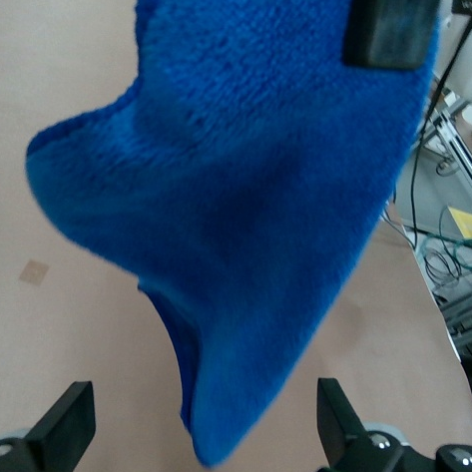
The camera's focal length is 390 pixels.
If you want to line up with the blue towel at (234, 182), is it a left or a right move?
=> Right
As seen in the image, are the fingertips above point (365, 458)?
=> Yes
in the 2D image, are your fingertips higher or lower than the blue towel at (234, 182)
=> Lower
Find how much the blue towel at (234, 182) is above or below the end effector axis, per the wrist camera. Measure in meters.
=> Up by 0.086 metres
